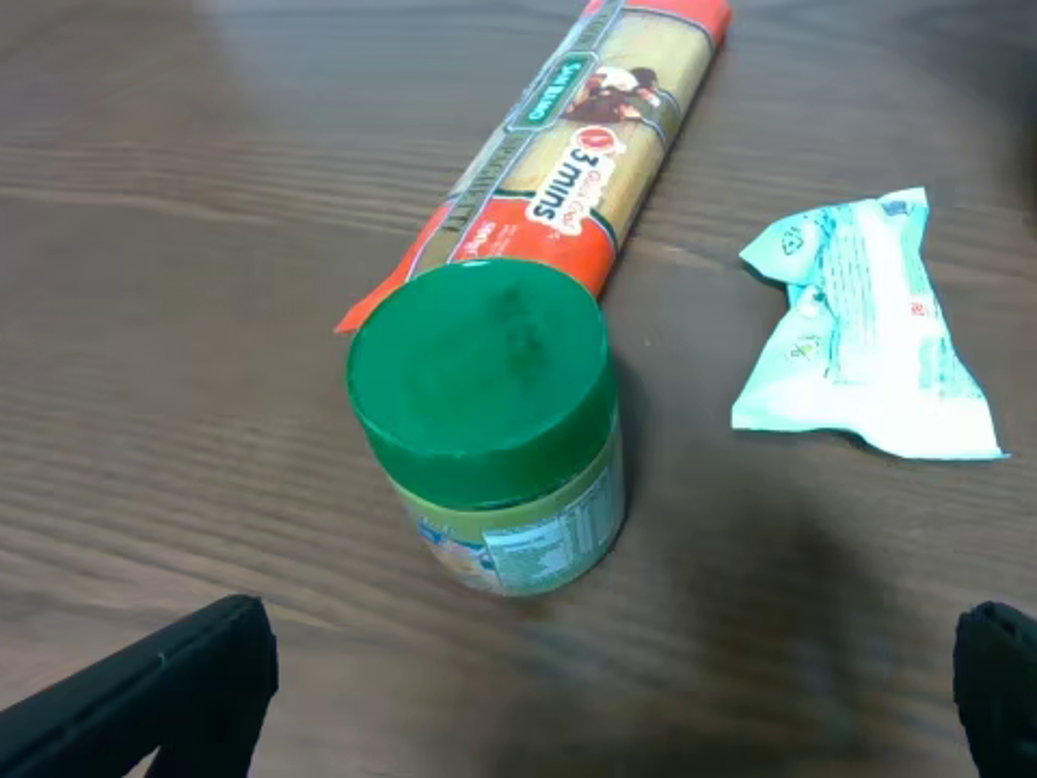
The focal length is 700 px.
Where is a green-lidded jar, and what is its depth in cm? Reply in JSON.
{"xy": [480, 359], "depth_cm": 17.1}
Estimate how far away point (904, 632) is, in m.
0.205
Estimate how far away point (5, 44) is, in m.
0.491
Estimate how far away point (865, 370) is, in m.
0.222
